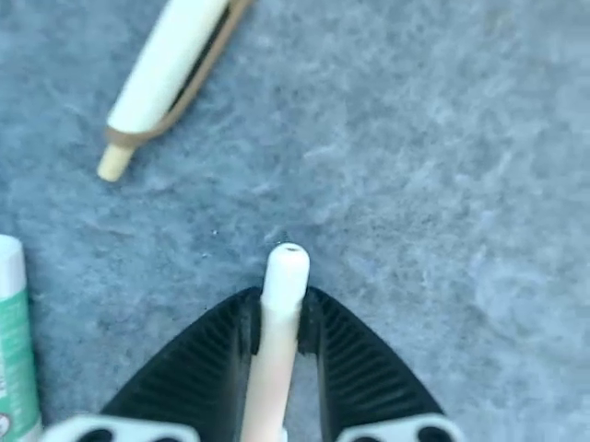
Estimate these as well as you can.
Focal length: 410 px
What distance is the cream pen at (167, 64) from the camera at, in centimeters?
About 9 centimeters
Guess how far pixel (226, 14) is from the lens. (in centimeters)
About 9 centimeters
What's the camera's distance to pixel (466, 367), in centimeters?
About 12 centimeters
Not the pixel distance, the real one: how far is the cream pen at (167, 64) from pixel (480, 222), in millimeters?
About 84 millimeters
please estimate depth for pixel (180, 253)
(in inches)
About 4 inches
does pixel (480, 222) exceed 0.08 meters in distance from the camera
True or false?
True
